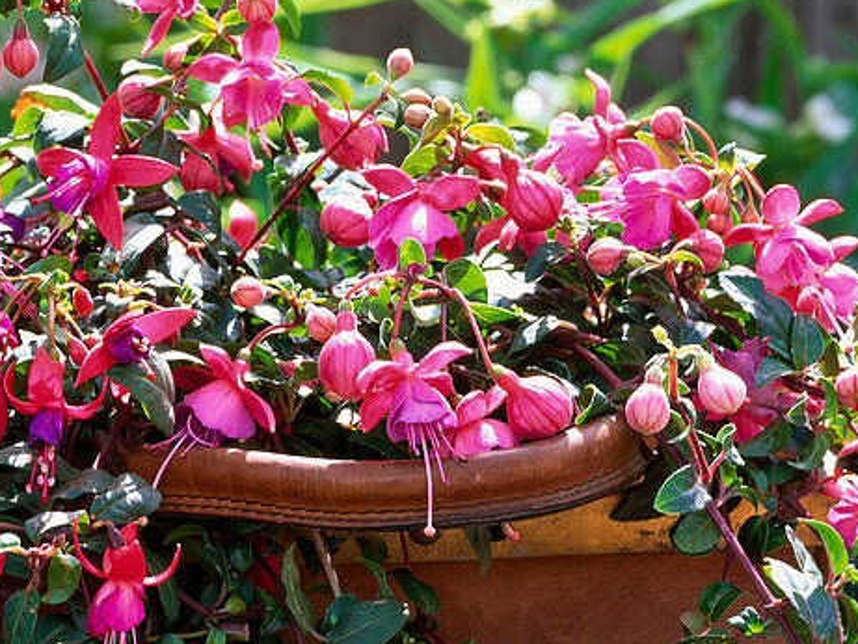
Q1. I'd like to know the distance between the fuchsia plant at pixel [17, 535] and the leather handle at pixel [397, 481].
A1. 106 millimetres

Q2. Estimate the true distance between the spot at [49, 550] and the spot at [564, 244].
A2. 193 millimetres

Q3. Tell me the distance between the camera and the leather handle at pixel [397, 481].
A3. 811 millimetres

Q4. What's the depth of the fuchsia plant at pixel [17, 535] in this frame?
A4. 810 millimetres

